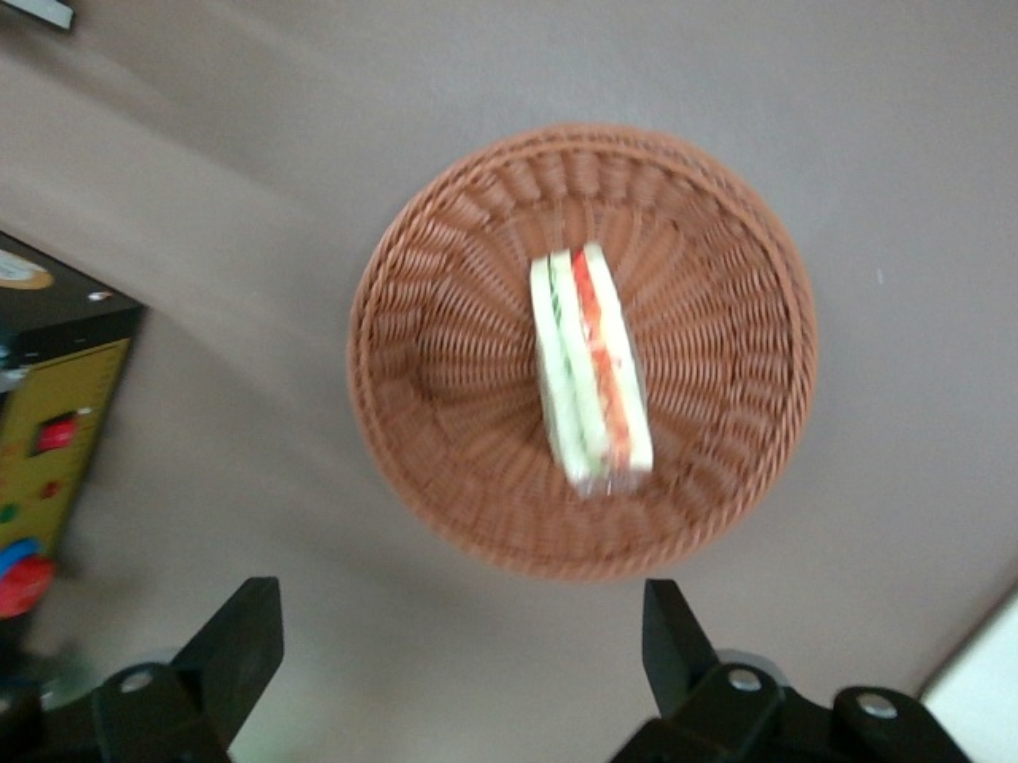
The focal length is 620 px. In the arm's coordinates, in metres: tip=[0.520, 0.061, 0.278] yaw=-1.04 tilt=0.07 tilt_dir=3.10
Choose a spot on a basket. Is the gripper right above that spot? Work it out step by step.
Basket: pixel (477, 358)
Where the gripper would land: (508, 377)
Error right in the image ≈ -0.021 m
Error up in the image ≈ 0.014 m
Image right, in the arm's axes = (cos(yaw), sin(yaw)) = (cos(-1.04), sin(-1.04)) = (0.506, -0.862)
Image up, in the arm's axes = (-sin(yaw), cos(yaw)) = (0.862, 0.506)
Move = error right × image right + error up × image up = -0.021 × (0.506, -0.862) + 0.014 × (0.862, 0.506) = (0.001, 0.025) m
Target = tip + move = (0.520, 0.061) + (0.001, 0.025) = (0.521, 0.086) m
Distance to move = √(0.001² + 0.025²) = 0.025 m
Lined up (within 0.02 m)? 0.025 ≥ 0.02, so no
